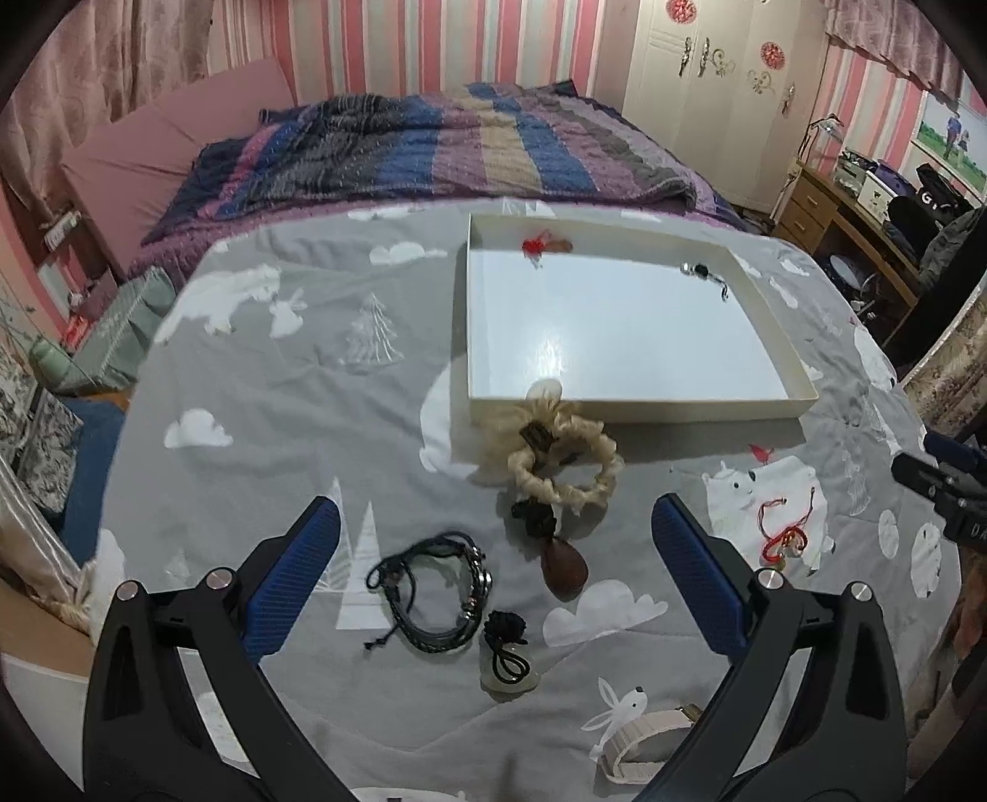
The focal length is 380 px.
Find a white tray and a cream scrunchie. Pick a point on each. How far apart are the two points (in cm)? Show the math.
White tray: at (642, 340), depth ≈ 32.7 cm
Cream scrunchie: at (543, 408), depth ≈ 23.0 cm
Difference in the image plane ≈ 12.0 cm
Depth difference = 32.7 − 23.0 = 9.7 cm
Straight-line distance = √(difference in the image plane² + depth difference²) = √(12.0² + 9.7²) = 15.4 cm
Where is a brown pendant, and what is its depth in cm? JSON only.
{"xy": [563, 566], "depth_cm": 20.6}
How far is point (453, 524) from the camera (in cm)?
22.5
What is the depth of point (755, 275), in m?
0.418
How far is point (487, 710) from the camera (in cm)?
16.0
